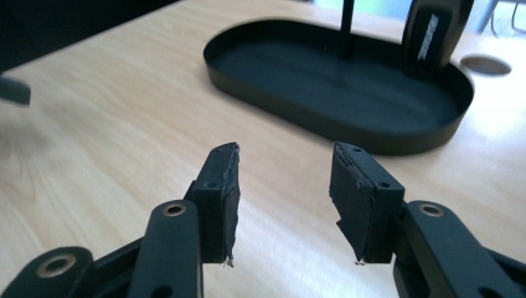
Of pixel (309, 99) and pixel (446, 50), pixel (446, 50) is higher.
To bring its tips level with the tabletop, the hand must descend 94 millimeters.
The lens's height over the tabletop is 181 millimeters.
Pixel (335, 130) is 17 millimeters above the tabletop.
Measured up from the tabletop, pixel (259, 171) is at 0 millimeters.
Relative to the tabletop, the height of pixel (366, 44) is 22 millimeters.
